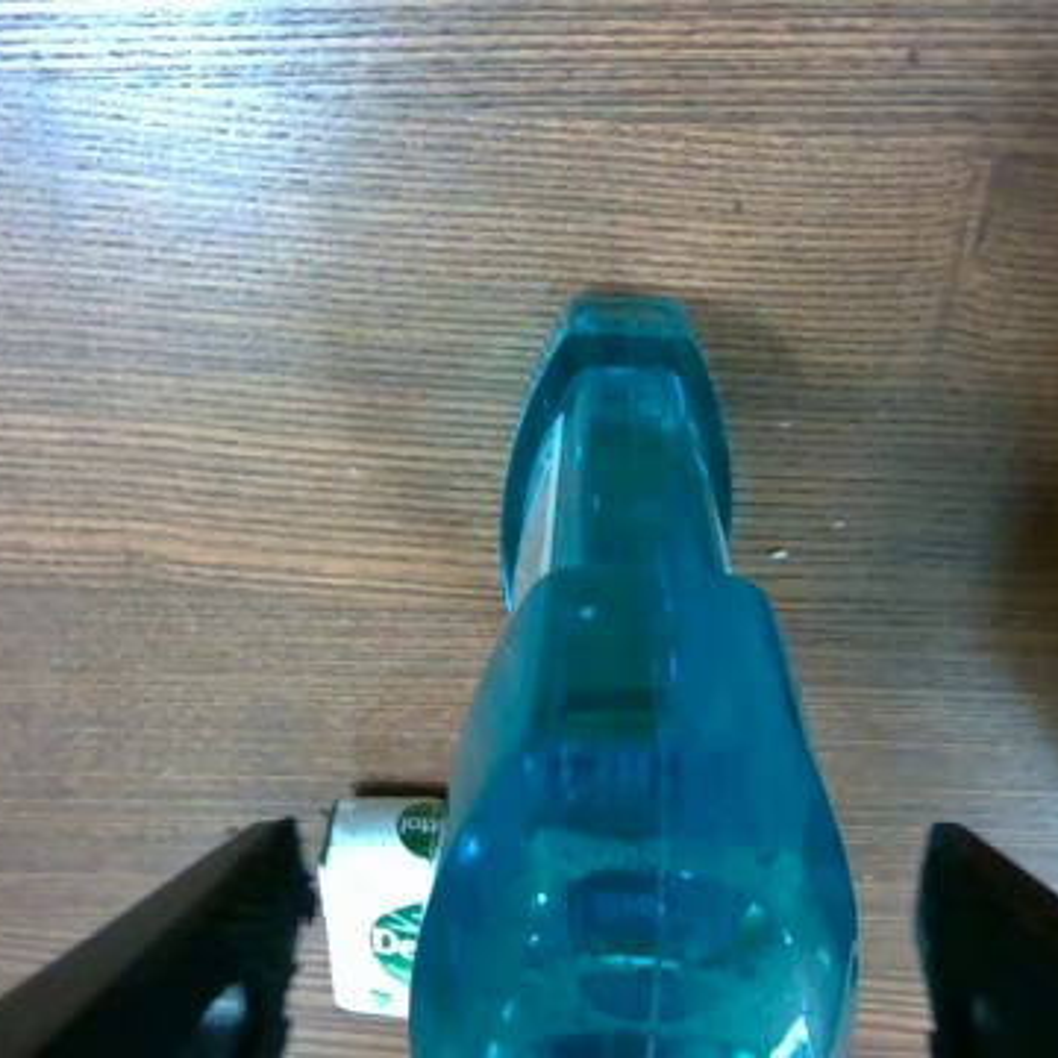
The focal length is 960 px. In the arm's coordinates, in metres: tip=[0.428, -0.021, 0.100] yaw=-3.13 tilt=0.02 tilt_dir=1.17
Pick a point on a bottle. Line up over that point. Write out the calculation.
Bottle: pixel (636, 930)
Going straight down, the gripper lands at: (617, 446)
Error right in the image ≈ 0.002 m
Error up in the image ≈ 0.019 m (as if seen from straight overhead; perspective puts the point's pixel below the landing spot)
Image right, in the arm's axes = (cos(yaw), sin(yaw)) = (cos(-3.13), sin(-3.13)) = (-1.000, -0.012)
Image up, in the arm's axes = (-sin(yaw), cos(yaw)) = (0.012, -1.000)
Move = error right · image right + error up · image up = 0.002 · (-1.000, -0.012) + 0.019 · (0.012, -1.000) = (-0.002, -0.019) m
New position = tip + move = (0.428, -0.021) + (-0.002, -0.019) = (0.426, -0.040) m
Distance to move = √((-0.002)² + (-0.019)²) = 0.019 m
Lined up before moving (within 0.02 m)? 0.019 < 0.02, so yes
